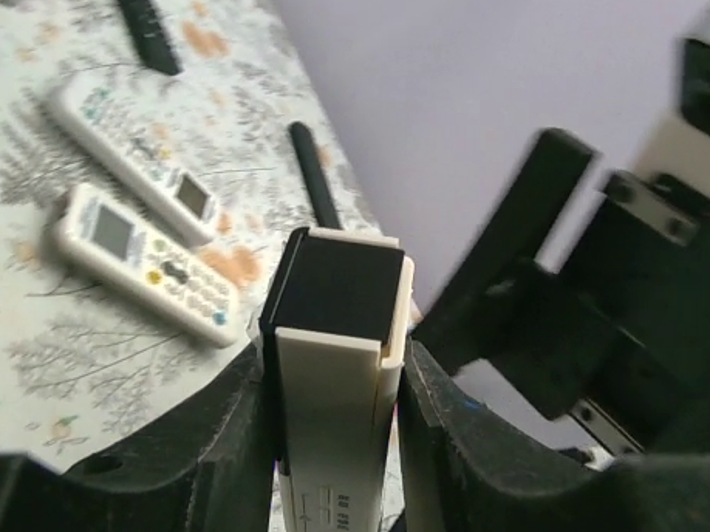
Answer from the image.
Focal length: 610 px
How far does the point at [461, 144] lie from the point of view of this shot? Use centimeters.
Approx. 78.4 cm.

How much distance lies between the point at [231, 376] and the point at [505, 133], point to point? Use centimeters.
Approx. 70.7 cm.

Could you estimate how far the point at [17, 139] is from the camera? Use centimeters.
Approx. 33.2 cm.

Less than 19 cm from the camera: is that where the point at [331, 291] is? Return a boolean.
True

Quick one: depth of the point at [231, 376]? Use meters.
Approx. 0.113 m.

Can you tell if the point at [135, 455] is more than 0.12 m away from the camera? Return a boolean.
False

